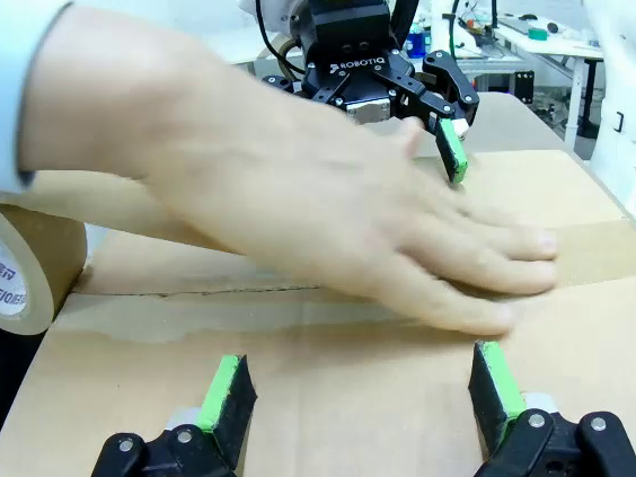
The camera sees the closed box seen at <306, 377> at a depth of 0.146 meters.
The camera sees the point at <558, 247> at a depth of 0.194 meters.
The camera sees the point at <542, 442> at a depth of 0.078 meters.
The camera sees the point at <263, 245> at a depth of 0.140 meters.
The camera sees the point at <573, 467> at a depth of 0.079 meters.
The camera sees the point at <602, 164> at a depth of 0.563 meters.
